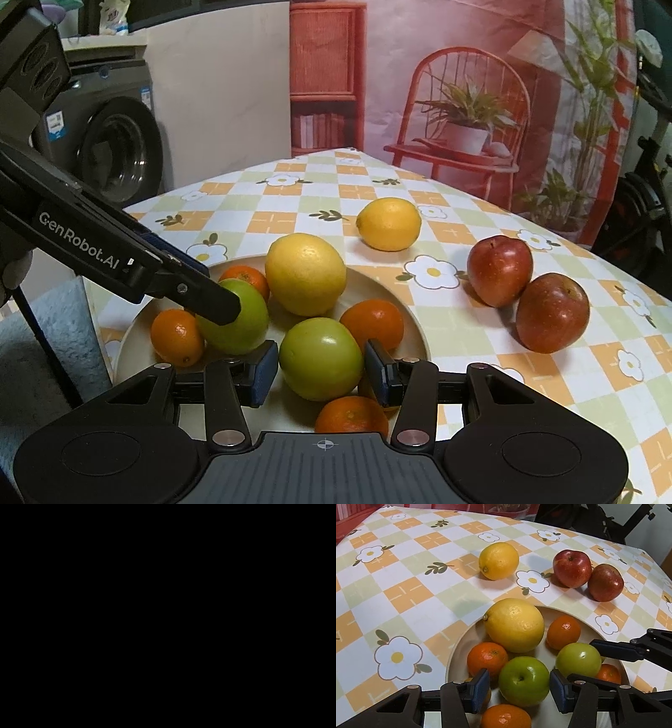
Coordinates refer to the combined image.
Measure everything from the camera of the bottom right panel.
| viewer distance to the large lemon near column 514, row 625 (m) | 0.193 |
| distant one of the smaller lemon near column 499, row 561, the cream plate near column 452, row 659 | smaller lemon |
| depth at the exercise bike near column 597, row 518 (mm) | 1098 |
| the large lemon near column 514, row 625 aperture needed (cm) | 6.1 |
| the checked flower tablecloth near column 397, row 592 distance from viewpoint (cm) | 25.2 |
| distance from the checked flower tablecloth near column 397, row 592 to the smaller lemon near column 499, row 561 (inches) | 5.9 |
